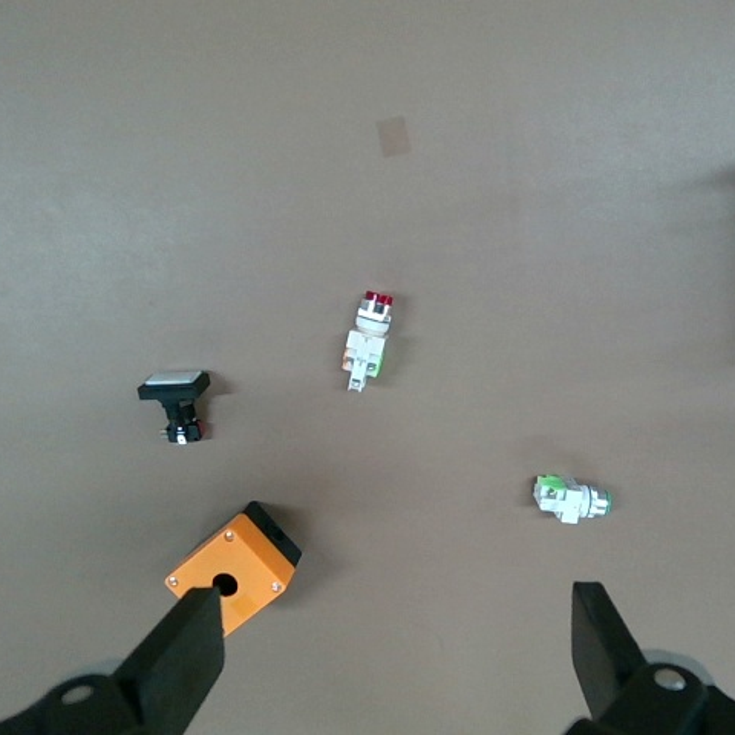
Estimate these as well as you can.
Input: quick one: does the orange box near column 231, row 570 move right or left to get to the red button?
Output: right
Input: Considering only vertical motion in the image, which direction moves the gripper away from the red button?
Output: down
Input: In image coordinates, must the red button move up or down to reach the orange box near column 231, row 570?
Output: down
